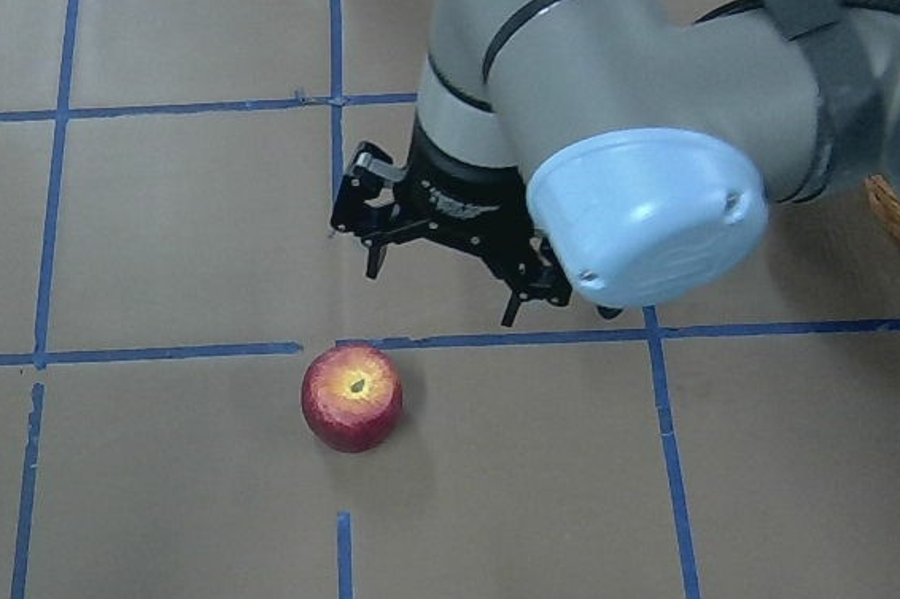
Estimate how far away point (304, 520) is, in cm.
82.5
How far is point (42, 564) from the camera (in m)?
0.83
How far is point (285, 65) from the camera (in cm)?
100.0
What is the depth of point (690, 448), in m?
0.83
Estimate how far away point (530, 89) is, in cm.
43.2
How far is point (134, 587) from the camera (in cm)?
81.1
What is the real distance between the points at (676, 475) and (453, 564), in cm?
18.1
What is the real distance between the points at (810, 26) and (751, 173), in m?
0.06
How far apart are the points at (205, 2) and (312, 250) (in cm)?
29.0
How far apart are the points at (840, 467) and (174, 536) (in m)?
0.50
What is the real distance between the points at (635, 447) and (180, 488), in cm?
34.4
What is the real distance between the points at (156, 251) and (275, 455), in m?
0.21
